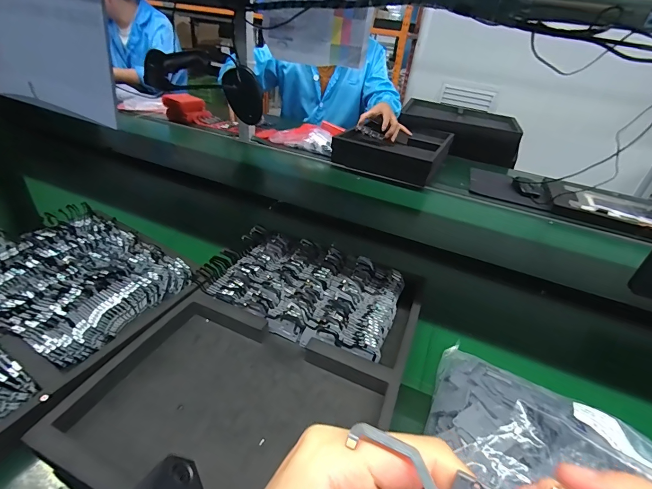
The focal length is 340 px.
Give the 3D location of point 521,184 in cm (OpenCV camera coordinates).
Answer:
(55.8, -17.2, 96.4)

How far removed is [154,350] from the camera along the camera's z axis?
0.42m

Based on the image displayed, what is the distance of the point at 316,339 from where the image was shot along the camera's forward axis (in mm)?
426

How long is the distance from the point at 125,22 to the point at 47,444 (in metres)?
2.09

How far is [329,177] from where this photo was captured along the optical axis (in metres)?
1.09

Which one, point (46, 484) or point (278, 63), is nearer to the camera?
point (46, 484)

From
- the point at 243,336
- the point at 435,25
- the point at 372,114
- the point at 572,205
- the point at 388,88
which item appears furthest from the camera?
the point at 435,25

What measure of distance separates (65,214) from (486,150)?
1218 millimetres

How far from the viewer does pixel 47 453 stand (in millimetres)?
291

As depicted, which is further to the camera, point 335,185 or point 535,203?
point 335,185

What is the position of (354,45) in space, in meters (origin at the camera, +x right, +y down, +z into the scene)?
(0.073, -0.518, 0.881)

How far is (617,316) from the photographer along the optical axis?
28.52 inches

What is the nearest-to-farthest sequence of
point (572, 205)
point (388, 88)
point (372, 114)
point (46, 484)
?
point (46, 484) → point (572, 205) → point (372, 114) → point (388, 88)

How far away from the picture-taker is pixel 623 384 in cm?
69.8

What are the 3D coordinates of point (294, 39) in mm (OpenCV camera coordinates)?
(-86, -551, 911)

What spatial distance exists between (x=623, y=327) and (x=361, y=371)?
26.50 inches

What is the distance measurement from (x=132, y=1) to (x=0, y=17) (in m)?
1.09

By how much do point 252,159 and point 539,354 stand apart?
102.2 centimetres

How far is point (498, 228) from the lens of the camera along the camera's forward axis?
89.7 cm

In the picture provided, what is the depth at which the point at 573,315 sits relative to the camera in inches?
31.25

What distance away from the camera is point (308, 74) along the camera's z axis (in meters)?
1.38

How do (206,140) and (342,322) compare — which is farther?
(206,140)

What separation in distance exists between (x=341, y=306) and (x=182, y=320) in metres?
0.21
